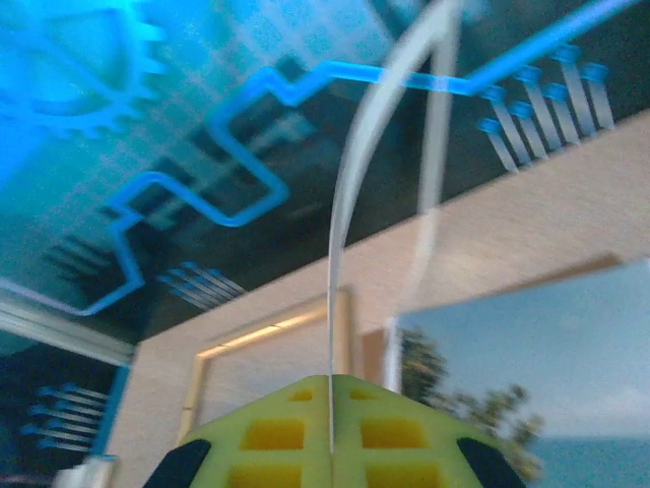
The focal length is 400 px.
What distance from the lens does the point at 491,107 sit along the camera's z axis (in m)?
0.45

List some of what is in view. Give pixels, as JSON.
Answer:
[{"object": "lifted mat", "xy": [350, 194]}]

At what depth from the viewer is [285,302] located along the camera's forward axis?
0.67 metres

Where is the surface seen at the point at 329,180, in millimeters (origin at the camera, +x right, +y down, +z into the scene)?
(4, -92, 540)

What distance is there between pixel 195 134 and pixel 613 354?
0.50 metres

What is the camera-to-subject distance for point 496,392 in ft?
1.29

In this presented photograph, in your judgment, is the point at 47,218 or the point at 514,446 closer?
the point at 514,446

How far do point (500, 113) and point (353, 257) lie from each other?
0.29 m

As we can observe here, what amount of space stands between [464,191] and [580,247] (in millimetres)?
170

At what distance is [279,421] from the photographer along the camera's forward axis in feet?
0.23

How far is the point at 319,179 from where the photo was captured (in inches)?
21.20

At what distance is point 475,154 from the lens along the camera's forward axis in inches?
19.58

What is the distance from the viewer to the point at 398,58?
409 mm

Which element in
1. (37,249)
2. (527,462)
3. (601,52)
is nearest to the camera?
(527,462)

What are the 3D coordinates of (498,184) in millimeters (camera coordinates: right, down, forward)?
(226, -84, 522)

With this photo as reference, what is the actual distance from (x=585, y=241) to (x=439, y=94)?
8.71 inches

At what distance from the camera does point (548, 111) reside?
448mm

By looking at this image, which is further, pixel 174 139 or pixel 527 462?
pixel 174 139
